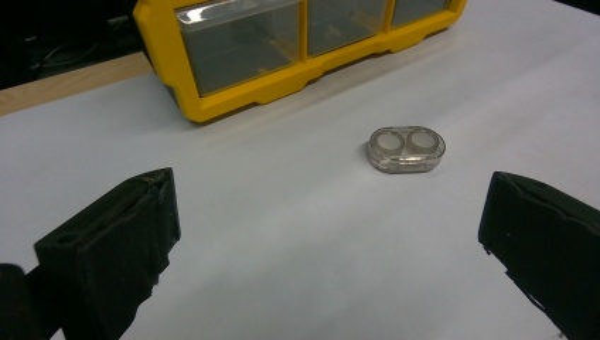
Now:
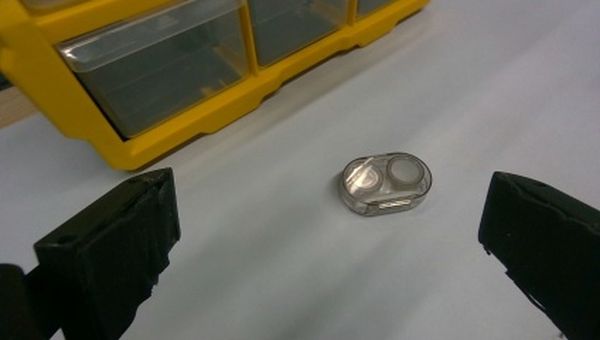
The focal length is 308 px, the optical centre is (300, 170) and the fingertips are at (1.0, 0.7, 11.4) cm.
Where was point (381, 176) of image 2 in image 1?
[403, 142]
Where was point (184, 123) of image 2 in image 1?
[245, 90]
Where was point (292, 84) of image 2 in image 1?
[331, 75]
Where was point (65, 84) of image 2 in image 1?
[174, 39]
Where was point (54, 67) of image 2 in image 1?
[170, 24]
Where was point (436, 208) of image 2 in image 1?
[448, 174]
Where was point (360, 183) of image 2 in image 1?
[384, 145]
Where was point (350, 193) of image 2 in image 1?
[375, 153]
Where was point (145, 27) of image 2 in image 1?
[234, 5]
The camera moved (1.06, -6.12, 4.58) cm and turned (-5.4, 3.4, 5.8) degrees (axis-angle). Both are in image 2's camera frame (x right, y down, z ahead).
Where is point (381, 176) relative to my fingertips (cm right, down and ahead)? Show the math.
Same point in image 1: (403, 142)
Lens distortion: small
With the camera's turn undone = (403, 142) rotated by (5.4, -3.4, -5.8) degrees = (380, 104)
Disparity in y = 104 - 176 = -72 px
Pixels from centre = 104 - 170 = -66 px
Depth = (focal length · move down - pixels from centre · move ahead) / disparity = (308 · (-6.12) - (-66) · 4.58) / (-72) = (-1884.96 - (-302.28)) / (-72) = -1582.68 / (-72) = 22.0 cm
Right of the camera = (x - centre x) · depth / focal length = (381 - 300) · 22.0 / 308 = 5.8 cm
Down from the camera = (y - centre y) · depth / focal length = (176 - 170) · 22.0 / 308 = 0.4 cm
Offset = (right, down, depth) - fingertips = (5.8, 0.4, 22.0) - (1.0, 0.7, 11.4) = (4.8, -0.3, 10.6) cm
If I closed now, would that point be between the fingertips? no
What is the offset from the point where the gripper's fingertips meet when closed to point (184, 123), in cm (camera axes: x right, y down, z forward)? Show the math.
Same point in image 1: (245, 90)
Lens distortion: small
With the camera's turn undone = (245, 90) rotated by (5.4, -3.4, -5.8) degrees = (214, 64)
Disparity in y = 64 - 123 = -59 px
Pixels from centre = 64 - 170 = -106 px
Depth = (focal length · move down - pixels from centre · move ahead) / disparity = (308 · (-6.12) - (-106) · 4.58) / (-59) = (-1884.96 - (-485.48)) / (-59) = -1399.48 / (-59) = 23.7 cm
Right of the camera = (x - centre x) · depth / focal length = (184 - 300) · 23.7 / 308 = -8.9 cm
Down from the camera = (y - centre y) · depth / focal length = (123 - 170) · 23.7 / 308 = -3.6 cm
Offset = (right, down, depth) - fingertips = (-8.9, -3.6, 23.7) - (1.0, 0.7, 11.4) = (-9.9, -4.3, 12.3) cm
If I closed now, would that point be between the fingertips? no
